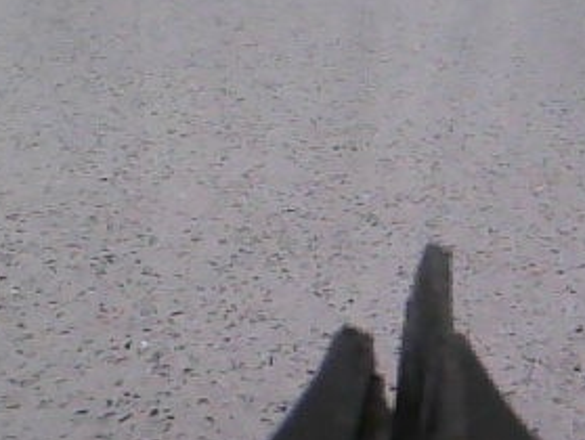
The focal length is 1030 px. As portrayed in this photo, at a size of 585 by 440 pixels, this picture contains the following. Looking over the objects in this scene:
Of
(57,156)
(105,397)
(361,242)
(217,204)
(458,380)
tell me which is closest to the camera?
(458,380)

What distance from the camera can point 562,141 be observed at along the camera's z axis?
417 millimetres

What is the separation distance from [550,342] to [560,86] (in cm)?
22.8

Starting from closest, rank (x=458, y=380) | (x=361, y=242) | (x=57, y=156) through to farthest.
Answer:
(x=458, y=380), (x=361, y=242), (x=57, y=156)

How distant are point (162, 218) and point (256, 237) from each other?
33 millimetres

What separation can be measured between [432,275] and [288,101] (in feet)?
1.08

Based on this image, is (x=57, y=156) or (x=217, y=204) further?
(x=57, y=156)

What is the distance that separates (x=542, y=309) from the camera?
299mm

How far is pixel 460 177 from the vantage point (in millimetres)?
381

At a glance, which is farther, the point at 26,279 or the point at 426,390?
the point at 26,279

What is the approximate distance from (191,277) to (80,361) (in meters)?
0.05

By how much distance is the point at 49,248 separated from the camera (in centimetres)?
32.5

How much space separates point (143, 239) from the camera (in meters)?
0.33

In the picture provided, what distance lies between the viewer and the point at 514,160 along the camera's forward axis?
39.7cm

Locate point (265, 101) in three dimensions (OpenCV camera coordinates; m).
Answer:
(-0.012, -0.051, 0.448)

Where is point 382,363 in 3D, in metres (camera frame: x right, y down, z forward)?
(0.024, 0.038, 0.273)

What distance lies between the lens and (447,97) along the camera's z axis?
462mm

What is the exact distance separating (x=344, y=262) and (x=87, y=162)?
0.12m

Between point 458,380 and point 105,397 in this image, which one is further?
point 105,397

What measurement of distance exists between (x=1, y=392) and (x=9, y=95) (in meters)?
0.21

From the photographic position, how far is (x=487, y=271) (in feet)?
1.04

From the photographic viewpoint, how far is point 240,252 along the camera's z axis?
0.33m

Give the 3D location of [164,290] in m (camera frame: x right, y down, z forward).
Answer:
(-0.037, 0.020, 0.305)
